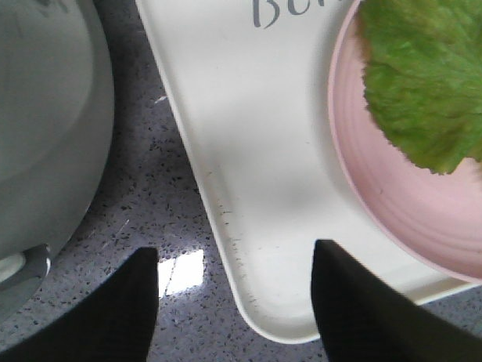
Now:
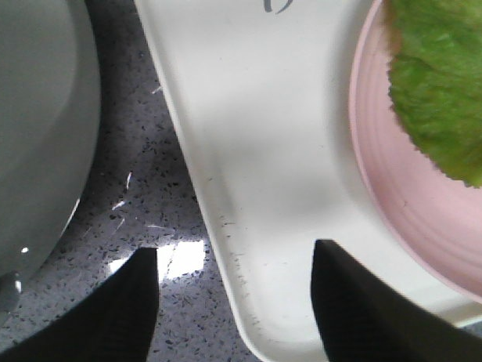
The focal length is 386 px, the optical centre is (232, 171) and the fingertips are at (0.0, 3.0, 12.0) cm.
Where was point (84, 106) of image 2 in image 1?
[100, 108]
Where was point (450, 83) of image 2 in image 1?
[416, 85]
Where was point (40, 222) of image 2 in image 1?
[60, 210]
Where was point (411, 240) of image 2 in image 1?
[388, 225]
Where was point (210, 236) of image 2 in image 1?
[210, 222]
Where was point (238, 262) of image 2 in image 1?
[236, 246]
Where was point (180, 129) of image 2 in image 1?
[183, 129]
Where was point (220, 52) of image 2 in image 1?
[216, 61]
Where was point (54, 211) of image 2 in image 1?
[73, 199]
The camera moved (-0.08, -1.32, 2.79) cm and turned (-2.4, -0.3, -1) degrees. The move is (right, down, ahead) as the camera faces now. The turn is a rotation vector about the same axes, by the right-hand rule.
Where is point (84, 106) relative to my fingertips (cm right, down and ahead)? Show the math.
Same point in image 1: (100, 108)
Lens distortion: small
Corrected for the turn = (100, 108) rotated by (2.4, 0.3, 1) degrees = (102, 89)
Shift in x = 102 - 84 = 18 px
Pixels from centre = 102 - 232 = -130 px
Depth = (focal length * move right - pixels from centre * move ahead) / shift = (386 * (-0.08) - (-130) * 2.79) / 18 = (-30.88 - (-362.7)) / 18 = 331.82 / 18 = 18.4 cm
Right of the camera = (x - centre x) * depth / focal length = (84 - 232) * 18.4 / 386 = -7.1 cm
Down from the camera = (y - centre y) * depth / focal length = (106 - 171) * 18.4 / 386 = -3.1 cm
Offset = (right, down, depth) - fingertips = (-7.1, -3.1, 18.4) - (0.0, 3.0, 12.0) = (-7.1, -6.1, 6.4) cm
Between the fingers? no
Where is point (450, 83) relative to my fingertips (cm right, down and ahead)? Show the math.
Same point in image 1: (416, 85)
Lens distortion: small
Corrected for the turn = (416, 85) rotated by (2.4, 0.3, 1) degrees = (422, 71)
Shift in x = 422 - 450 = -28 px
Pixels from centre = 422 - 232 = 190 px
Depth = (focal length * move right - pixels from centre * move ahead) / shift = (386 * (-0.08) - 190 * 2.79) / (-28) = (-30.88 - 530.1) / (-28) = -560.98 / (-28) = 20.0 cm
Right of the camera = (x - centre x) * depth / focal length = (450 - 232) * 20.0 / 386 = 11.3 cm
Down from the camera = (y - centre y) * depth / focal length = (83 - 171) * 20.0 / 386 = -4.6 cm
Offset = (right, down, depth) - fingertips = (11.3, -4.6, 20.0) - (0.0, 3.0, 12.0) = (11.3, -7.6, 8.0) cm
Between the fingers? no
